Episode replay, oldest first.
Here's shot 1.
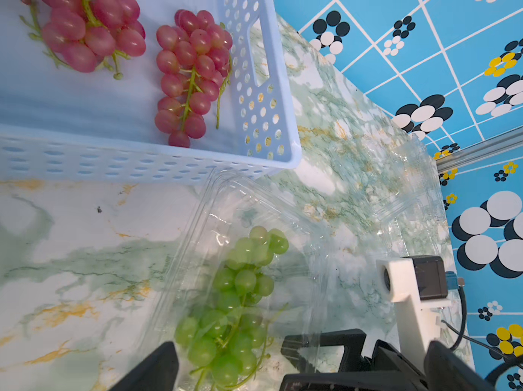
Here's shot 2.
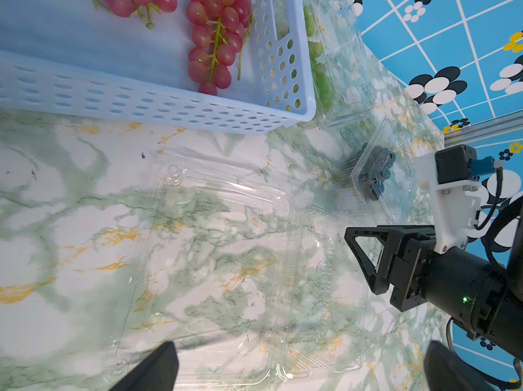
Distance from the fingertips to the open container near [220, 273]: 19 centimetres.
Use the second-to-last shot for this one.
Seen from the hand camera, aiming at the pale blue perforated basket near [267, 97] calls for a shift up.
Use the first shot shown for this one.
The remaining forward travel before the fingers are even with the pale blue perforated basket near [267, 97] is 21 centimetres.
